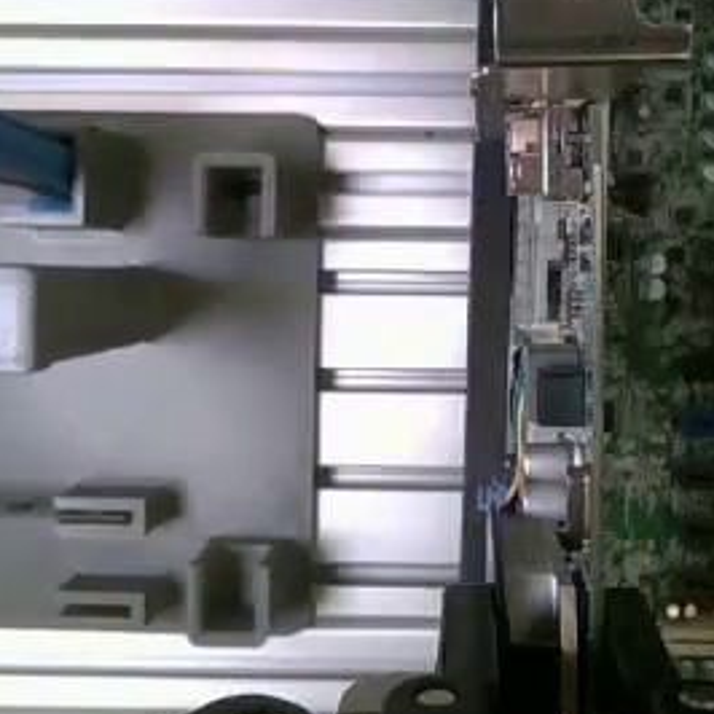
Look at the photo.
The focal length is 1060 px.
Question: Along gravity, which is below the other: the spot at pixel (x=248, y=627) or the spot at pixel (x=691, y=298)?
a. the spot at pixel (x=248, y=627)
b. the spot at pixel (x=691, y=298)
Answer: b

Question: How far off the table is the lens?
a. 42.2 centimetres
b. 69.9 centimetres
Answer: a

